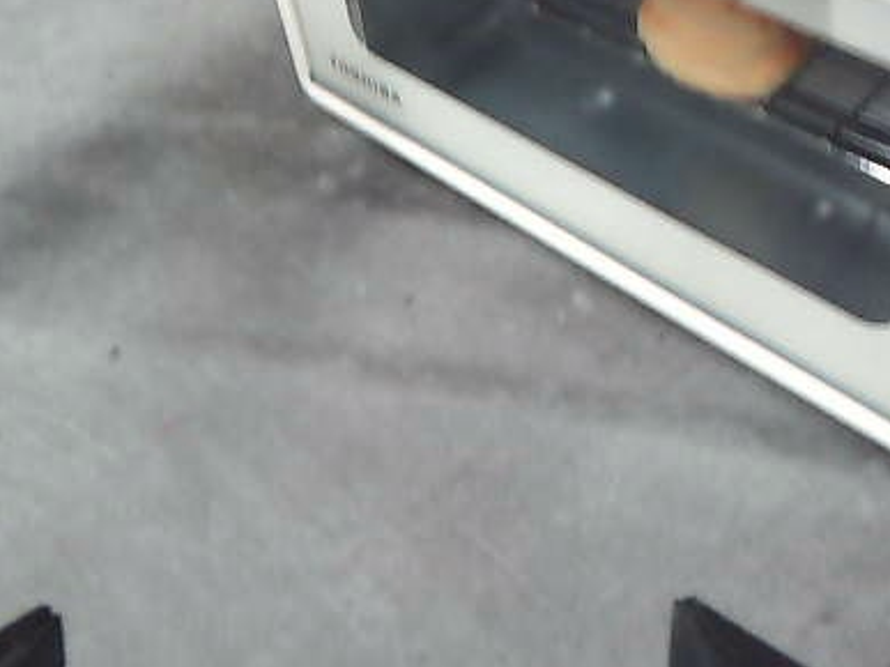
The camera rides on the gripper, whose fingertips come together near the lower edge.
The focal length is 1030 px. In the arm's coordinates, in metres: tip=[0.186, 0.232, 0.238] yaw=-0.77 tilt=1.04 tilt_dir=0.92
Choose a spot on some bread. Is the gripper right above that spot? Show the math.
Bread: at (720, 44)
Going straight down, the gripper lands: below the image
Gap right in the image ≈ 0.088 m
Gap up in the image ≈ 0.212 m
Image right, in the arm's axes = (cos(yaw), sin(yaw)) = (cos(-0.77), sin(-0.77)) = (0.718, -0.696)
Image up, in the arm's axes = (-sin(yaw), cos(yaw)) = (0.696, 0.718)
Move = gap right × image right + gap up × image up = 0.088 × (0.718, -0.696) + 0.212 × (0.696, 0.718) = (0.211, 0.091) m
New position = tip + move = (0.186, 0.232) + (0.211, 0.091) = (0.397, 0.323) m
Length of the move = √(0.211² + 0.091²) = 0.230 m
Lined up (within 0.02 m)? 0.230 ≥ 0.02, so no
